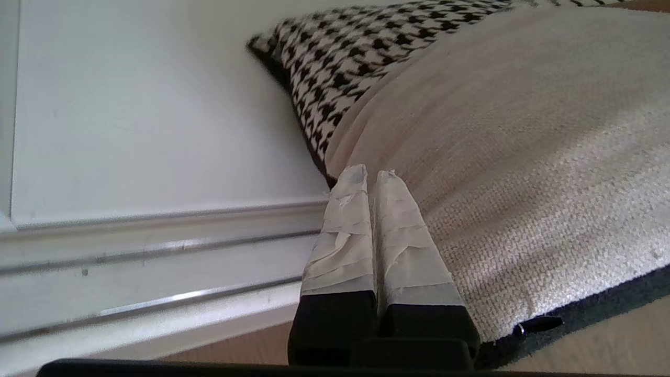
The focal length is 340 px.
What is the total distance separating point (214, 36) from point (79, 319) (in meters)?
0.295

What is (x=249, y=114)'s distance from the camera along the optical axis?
356mm

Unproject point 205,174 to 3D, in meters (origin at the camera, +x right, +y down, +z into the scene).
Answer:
(-0.119, -0.017, 0.314)

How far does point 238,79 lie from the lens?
365mm

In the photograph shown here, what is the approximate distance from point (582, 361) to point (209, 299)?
1.608ft

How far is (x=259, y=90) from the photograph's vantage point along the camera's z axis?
1.221 ft

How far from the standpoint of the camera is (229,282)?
0.945 feet

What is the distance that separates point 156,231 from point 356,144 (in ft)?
0.590

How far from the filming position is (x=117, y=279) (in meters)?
0.253

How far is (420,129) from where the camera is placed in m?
0.194

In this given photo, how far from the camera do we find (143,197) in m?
0.282

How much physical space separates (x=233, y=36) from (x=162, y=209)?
214 mm

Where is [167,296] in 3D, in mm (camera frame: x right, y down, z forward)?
(-130, 80, 263)

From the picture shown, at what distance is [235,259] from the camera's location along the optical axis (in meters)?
0.298

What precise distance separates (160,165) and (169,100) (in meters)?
0.068

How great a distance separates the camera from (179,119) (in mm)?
320

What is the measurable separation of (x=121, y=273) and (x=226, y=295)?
0.263 ft

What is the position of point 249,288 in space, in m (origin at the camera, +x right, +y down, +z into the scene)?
(-0.074, 0.082, 0.294)
